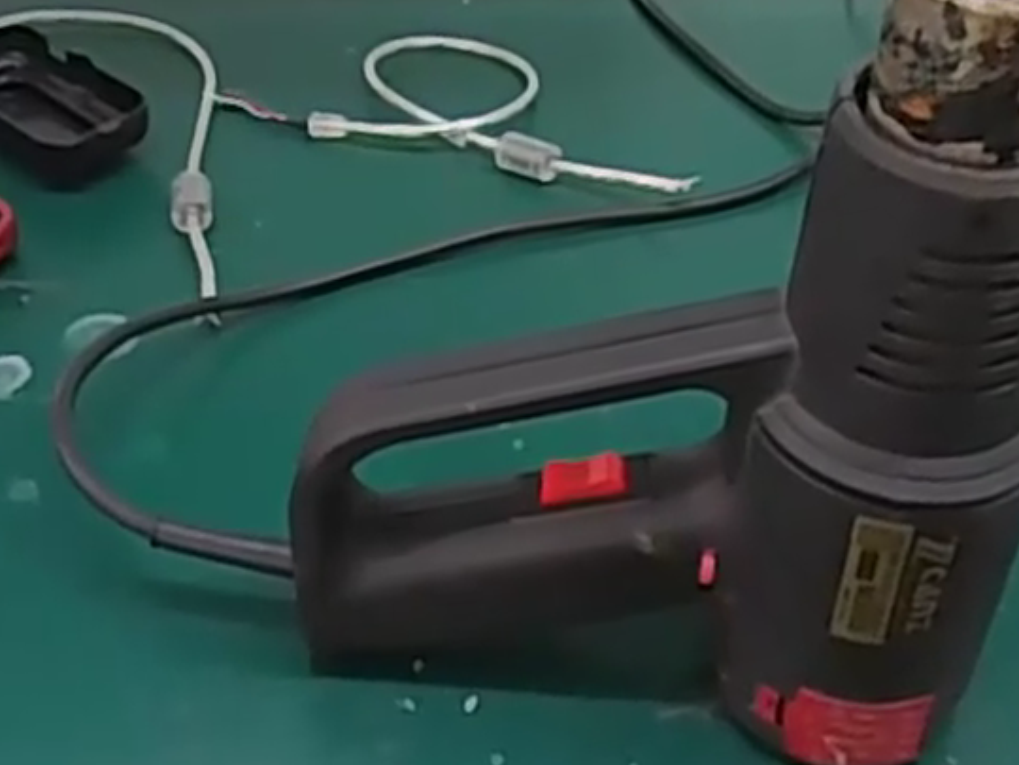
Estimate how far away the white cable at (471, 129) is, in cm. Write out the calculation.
Edges: (309, 114), (690, 190)
True size ≈ 17.5 cm
Size in pixels = √((690 − 309)² + (190 − 114)²) = 389 px
Focal length ≈ 1330 px
Distance = focal length × true size / size in pixels = 1330 × 17.5 / 389 = 59.8 cm
